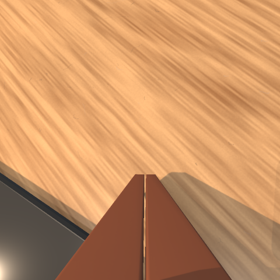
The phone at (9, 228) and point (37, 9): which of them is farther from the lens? point (37, 9)
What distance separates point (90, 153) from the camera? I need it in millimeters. 131
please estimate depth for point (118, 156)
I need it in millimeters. 126
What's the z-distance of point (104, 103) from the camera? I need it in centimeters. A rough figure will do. 14
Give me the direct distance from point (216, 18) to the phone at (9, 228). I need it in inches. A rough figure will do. 6
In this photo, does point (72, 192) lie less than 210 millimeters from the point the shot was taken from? yep
